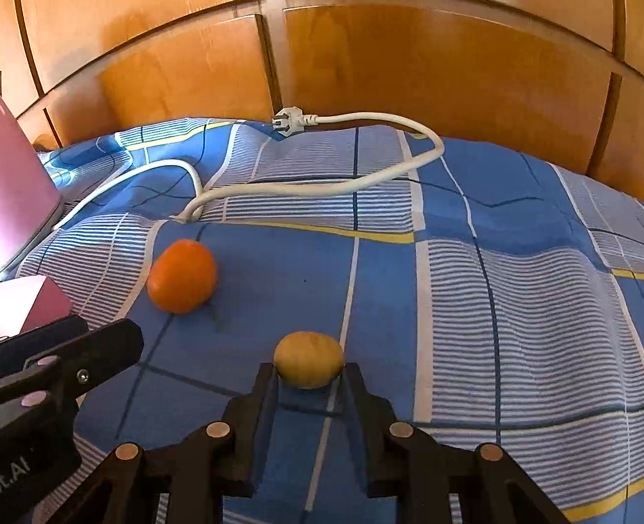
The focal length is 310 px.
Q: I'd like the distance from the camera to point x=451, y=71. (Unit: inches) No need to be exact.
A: About 9 inches.
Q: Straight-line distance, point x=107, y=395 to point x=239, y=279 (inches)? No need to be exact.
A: Somewhere around 4 inches.
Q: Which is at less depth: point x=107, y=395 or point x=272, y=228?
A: Point x=107, y=395 is closer.
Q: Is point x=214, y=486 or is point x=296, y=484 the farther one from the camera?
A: I think point x=296, y=484.
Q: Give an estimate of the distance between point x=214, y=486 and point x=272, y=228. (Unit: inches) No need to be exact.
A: I get 6 inches.
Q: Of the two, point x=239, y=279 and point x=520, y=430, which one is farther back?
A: I think point x=239, y=279.
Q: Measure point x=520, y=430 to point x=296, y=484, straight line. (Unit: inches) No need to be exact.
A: The distance is about 4 inches.
